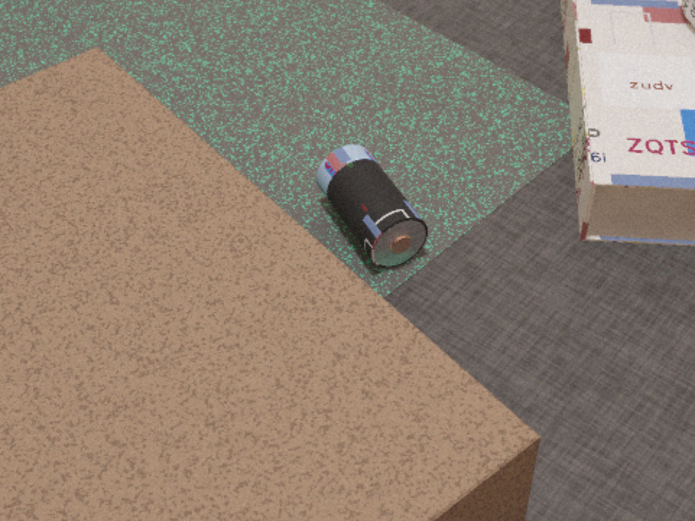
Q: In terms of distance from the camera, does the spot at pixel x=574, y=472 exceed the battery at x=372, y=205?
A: no
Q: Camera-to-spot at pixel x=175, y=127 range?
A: ~0.427 meters
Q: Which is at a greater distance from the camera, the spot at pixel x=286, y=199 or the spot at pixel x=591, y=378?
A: the spot at pixel x=286, y=199
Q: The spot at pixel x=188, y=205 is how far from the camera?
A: ~0.397 meters
